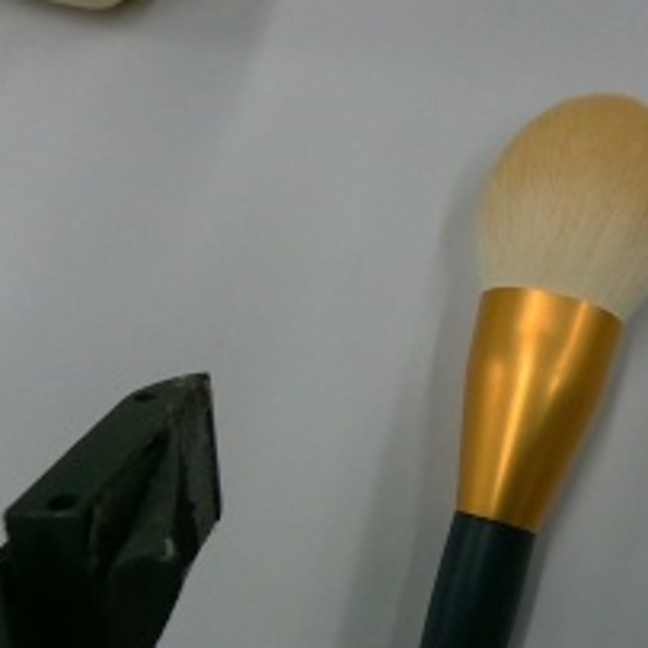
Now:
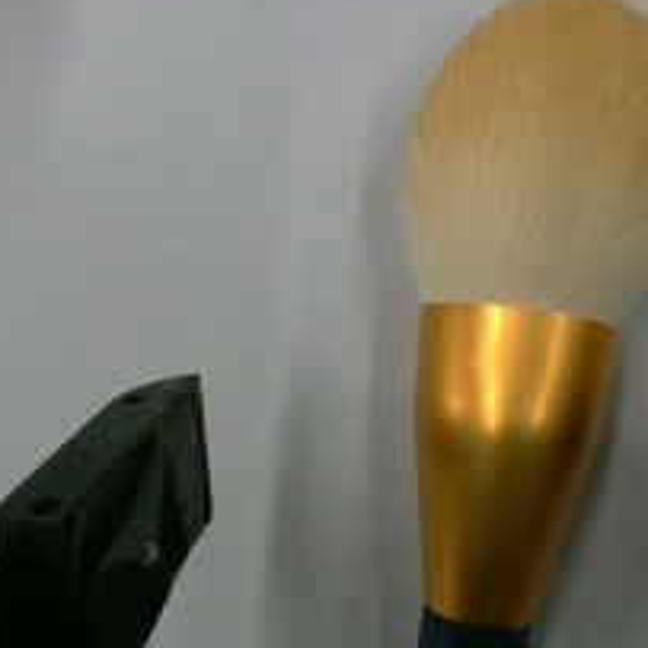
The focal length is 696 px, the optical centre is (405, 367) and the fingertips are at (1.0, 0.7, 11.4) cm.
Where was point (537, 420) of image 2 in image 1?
[557, 378]
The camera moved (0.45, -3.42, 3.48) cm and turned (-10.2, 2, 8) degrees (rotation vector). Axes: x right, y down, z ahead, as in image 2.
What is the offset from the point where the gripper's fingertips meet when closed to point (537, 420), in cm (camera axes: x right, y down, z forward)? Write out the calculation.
In image 1: (557, 378)
Lens distortion: small
Without the rotation = (557, 378) rotated by (10.2, -2, -8) degrees = (525, 234)
Shift in y = 234 - 420 = -186 px
Pixels from centre = 234 - 367 = -133 px
Depth = (focal length * move down - pixels from centre * move ahead) / shift = (696 * (-3.42) - (-133) * 3.48) / (-186) = (-2380.32 - (-462.84)) / (-186) = -1917.48 / (-186) = 10.3 cm
Right of the camera = (x - centre x) * depth / focal length = (537 - 405) * 10.3 / 696 = 2.0 cm
Down from the camera = (y - centre y) * depth / focal length = (420 - 367) * 10.3 / 696 = 0.8 cm
From the fingertips = (right, down, depth) - fingertips = (2.0, 0.8, 10.3) - (1.0, 0.7, 11.4) = (1.0, 0.1, -1.1) cm
Between the fingers? yes
